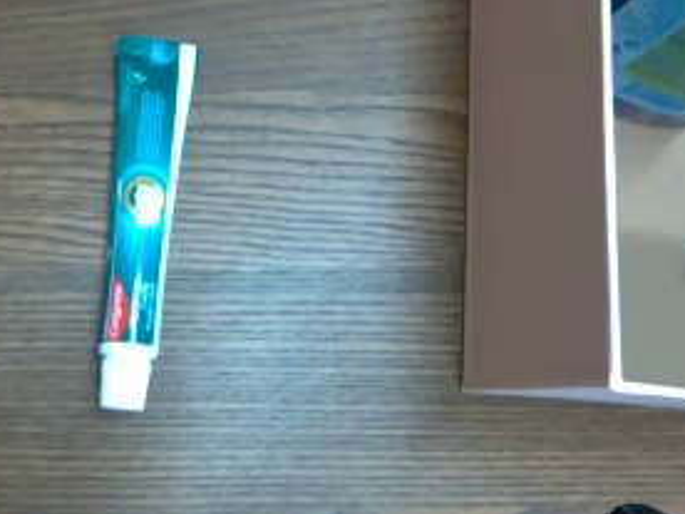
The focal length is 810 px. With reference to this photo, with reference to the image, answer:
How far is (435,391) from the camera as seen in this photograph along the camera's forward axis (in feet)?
1.05

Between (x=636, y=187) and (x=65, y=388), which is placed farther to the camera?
(x=636, y=187)

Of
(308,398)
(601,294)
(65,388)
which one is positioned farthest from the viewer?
(308,398)

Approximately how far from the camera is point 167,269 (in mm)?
303

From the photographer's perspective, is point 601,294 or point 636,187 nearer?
point 601,294

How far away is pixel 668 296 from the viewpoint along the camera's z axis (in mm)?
348

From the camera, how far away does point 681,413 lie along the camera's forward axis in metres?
0.34

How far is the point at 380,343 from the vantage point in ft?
1.04

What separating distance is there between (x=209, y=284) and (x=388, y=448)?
0.09m

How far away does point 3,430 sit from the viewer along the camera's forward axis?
27.8 centimetres

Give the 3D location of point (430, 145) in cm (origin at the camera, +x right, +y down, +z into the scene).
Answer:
(3.4, -4.5, 33.8)

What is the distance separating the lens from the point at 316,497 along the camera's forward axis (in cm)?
30.2

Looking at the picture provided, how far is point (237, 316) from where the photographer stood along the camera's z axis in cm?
30.6

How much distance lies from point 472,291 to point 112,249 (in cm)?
14.0

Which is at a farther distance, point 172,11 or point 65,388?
point 172,11

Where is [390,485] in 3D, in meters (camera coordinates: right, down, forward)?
(0.017, 0.085, 0.309)

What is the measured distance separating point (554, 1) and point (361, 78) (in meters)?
0.09

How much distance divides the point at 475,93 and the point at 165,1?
13.2cm

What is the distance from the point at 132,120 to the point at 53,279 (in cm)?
6.7

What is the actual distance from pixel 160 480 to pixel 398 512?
0.294ft

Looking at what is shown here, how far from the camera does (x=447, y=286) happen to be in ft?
1.08

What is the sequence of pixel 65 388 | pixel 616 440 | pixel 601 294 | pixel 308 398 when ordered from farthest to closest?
pixel 616 440 → pixel 308 398 → pixel 65 388 → pixel 601 294

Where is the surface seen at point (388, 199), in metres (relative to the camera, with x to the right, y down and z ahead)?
(0.017, -0.023, 0.329)
